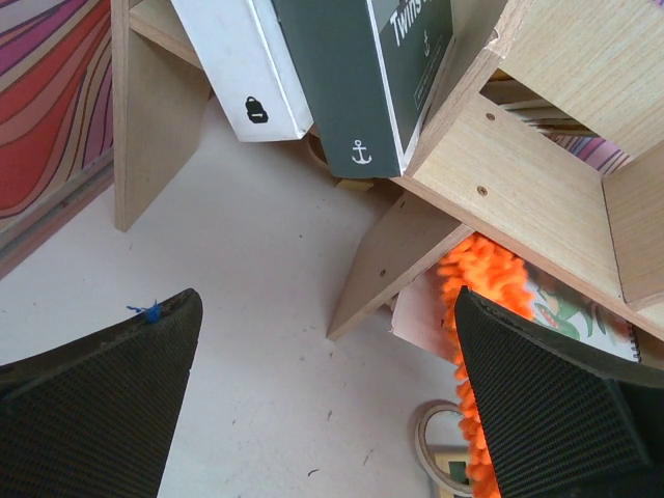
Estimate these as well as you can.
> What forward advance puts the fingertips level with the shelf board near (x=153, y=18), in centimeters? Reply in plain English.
Depth-wise, along the approach, the shelf board near (x=153, y=18) lies in front of the fingers by 16.7 centimeters.
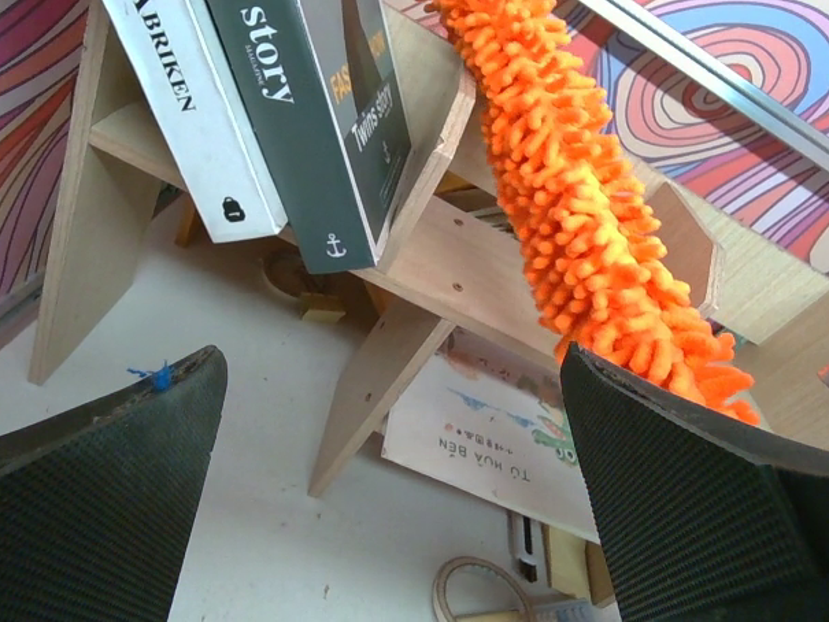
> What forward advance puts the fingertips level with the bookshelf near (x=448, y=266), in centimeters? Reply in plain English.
Depth-wise, along the approach, the bookshelf near (x=448, y=266) lies in front of the fingers by 17.8 centimeters.
